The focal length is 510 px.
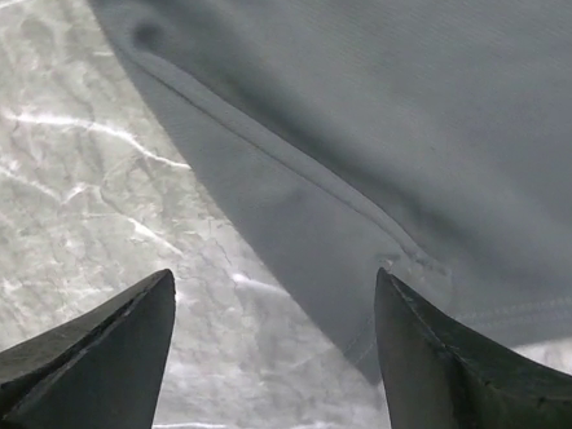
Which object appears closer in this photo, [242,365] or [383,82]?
[383,82]

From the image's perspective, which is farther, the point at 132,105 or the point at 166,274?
the point at 132,105

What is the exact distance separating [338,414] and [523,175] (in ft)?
0.435

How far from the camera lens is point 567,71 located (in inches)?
7.11

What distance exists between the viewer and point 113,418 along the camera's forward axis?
99mm

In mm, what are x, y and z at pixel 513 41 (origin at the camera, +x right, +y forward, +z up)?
(80, 177, 61)

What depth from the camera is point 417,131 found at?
0.613ft

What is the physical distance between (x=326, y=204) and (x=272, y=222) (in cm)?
2.2

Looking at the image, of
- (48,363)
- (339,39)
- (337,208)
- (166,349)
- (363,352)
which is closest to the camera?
(48,363)

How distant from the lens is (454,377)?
76mm

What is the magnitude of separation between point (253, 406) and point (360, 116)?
138mm

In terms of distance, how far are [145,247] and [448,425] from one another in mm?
152

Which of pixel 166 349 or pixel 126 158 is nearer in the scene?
pixel 166 349

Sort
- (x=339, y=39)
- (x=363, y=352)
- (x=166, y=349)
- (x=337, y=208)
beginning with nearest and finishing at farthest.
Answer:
(x=166, y=349)
(x=339, y=39)
(x=337, y=208)
(x=363, y=352)

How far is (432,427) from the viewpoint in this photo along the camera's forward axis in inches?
3.37

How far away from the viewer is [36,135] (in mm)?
188

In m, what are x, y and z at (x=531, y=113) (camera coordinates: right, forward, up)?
(0.090, 0.186, 0.037)

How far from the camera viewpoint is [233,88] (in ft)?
0.596

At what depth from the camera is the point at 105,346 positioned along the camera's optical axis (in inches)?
3.74

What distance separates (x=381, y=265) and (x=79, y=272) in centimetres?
12.3

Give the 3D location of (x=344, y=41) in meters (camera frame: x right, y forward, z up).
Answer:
(0.020, 0.177, 0.060)

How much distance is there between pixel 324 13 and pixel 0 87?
0.118 m

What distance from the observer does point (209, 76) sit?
180 mm
